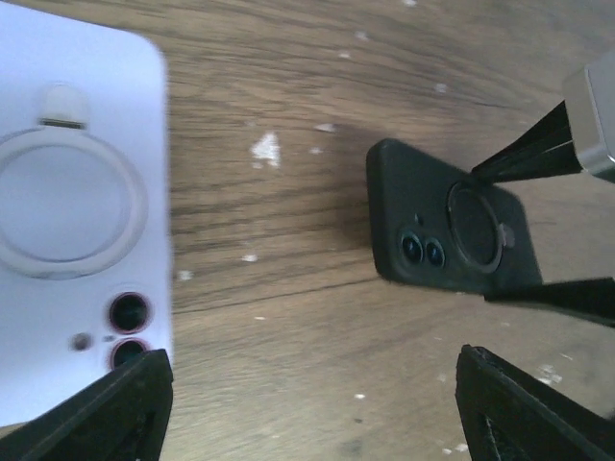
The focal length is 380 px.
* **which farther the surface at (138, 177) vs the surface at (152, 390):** the surface at (138, 177)
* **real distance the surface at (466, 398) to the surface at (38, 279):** 14.3 cm
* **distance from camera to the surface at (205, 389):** 17.0 cm
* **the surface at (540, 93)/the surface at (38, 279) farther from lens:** the surface at (540, 93)
